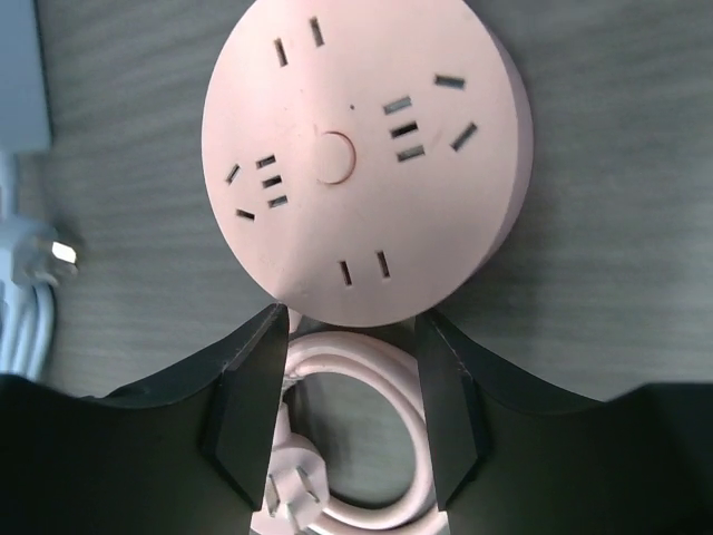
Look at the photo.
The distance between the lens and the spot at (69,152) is 0.22 meters.
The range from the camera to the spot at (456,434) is 0.09 meters.
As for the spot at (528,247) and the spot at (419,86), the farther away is the spot at (528,247).
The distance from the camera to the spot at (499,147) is 0.11 meters.
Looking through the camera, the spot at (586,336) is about 0.13 meters away.
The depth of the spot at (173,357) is 0.22 meters.
